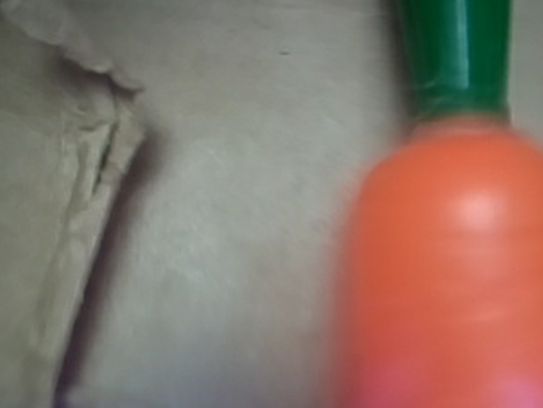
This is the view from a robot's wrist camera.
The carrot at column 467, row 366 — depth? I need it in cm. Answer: 6.3
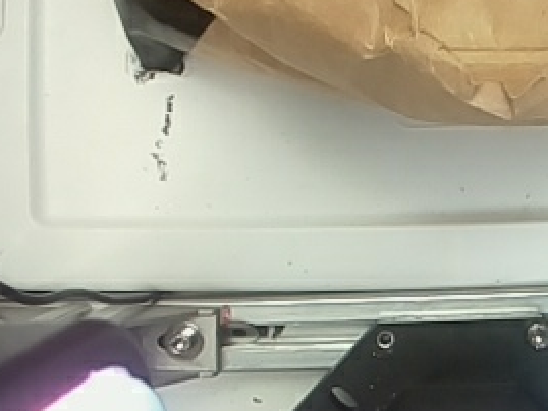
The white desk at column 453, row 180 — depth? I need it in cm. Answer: 27.6
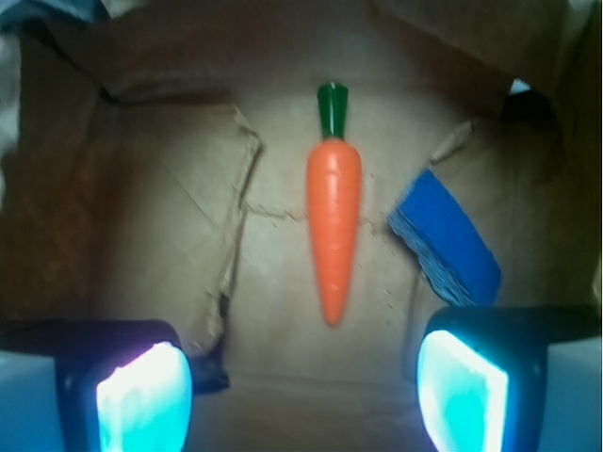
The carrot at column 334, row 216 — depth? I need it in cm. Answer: 15.8
